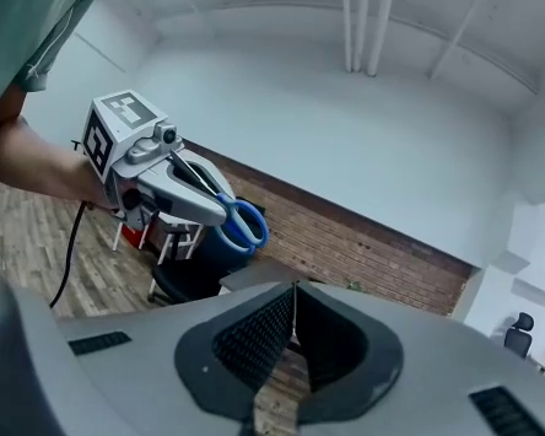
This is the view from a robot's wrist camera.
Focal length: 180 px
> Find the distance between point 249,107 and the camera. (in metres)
I'd say 1.645 metres.
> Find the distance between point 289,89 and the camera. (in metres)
I'd say 1.533 metres.
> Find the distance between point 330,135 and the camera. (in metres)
I'd say 1.407 metres.
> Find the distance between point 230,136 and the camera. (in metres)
I'd say 1.690 metres.
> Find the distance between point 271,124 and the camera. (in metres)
I'd say 1.567 metres.
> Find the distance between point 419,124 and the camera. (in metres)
I'd say 1.174 metres.
